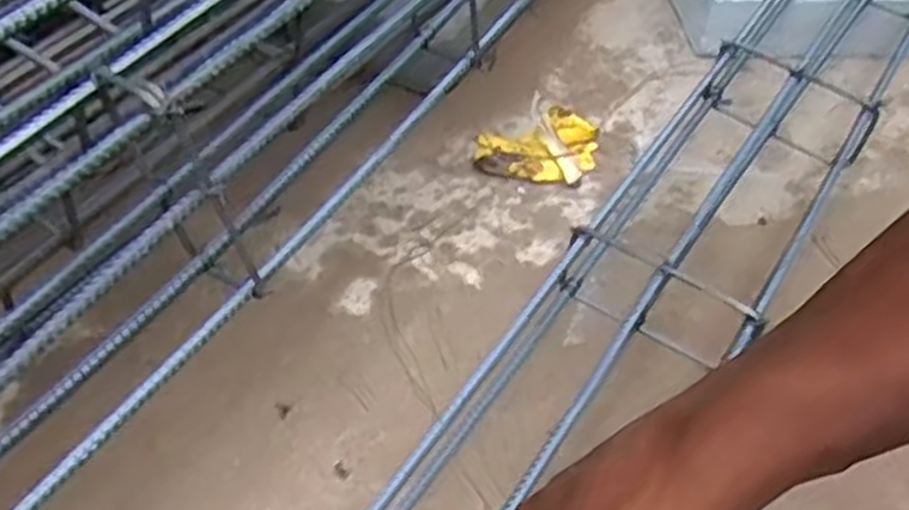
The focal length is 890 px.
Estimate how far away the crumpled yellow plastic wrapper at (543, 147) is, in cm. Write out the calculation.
Edge pixels: (475, 140), (599, 140)
Actual size ≈ 12.4 cm
Size in the image = 599 - 475 = 124 px
Depth = focal length * actual size / size in the image = 890 * 12.4 / 124 = 89.0 cm
